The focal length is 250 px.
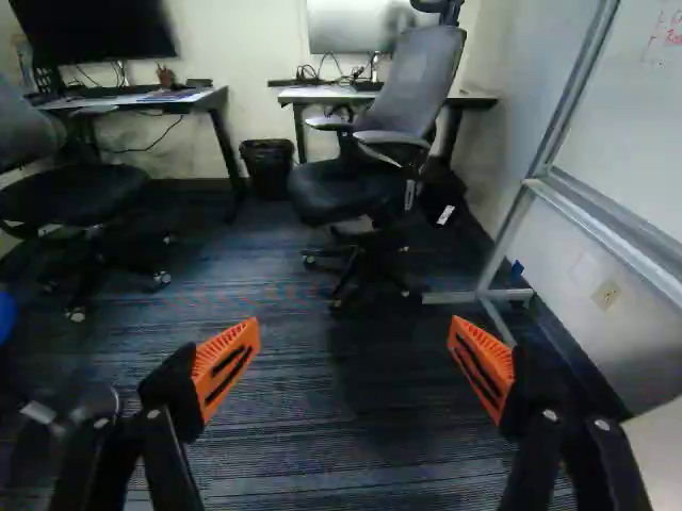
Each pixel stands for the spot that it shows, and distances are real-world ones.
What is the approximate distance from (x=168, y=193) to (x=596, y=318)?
2.787 meters

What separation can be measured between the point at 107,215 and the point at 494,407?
4.495ft

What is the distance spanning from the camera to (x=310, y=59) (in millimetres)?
1636

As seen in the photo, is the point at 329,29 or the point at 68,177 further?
the point at 329,29

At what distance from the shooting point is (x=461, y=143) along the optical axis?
184.4 cm

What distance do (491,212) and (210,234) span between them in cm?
179.5

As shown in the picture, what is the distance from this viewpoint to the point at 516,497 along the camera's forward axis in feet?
0.245

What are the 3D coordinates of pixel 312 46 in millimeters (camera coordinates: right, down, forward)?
(-225, -1325, 1519)

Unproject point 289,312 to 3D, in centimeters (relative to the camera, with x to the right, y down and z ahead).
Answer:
(-29.1, 22.2, 121.8)

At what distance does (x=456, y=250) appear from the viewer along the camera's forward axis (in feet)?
5.231

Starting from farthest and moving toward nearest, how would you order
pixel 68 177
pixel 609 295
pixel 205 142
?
pixel 205 142 > pixel 68 177 > pixel 609 295

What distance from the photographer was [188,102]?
1.272 meters

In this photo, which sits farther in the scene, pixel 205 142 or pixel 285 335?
pixel 205 142

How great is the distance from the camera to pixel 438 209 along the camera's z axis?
5.908ft

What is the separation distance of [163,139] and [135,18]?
753mm

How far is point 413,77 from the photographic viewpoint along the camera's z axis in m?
0.900

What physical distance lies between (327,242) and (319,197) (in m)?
0.682

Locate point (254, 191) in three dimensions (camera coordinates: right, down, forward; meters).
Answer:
(-0.763, -0.596, 2.023)

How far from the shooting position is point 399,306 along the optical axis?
49.16 inches

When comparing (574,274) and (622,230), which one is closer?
(622,230)

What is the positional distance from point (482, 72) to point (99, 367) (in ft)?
8.251

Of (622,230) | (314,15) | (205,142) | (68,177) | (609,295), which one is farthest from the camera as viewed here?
(205,142)

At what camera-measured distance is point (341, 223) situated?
1.065 metres
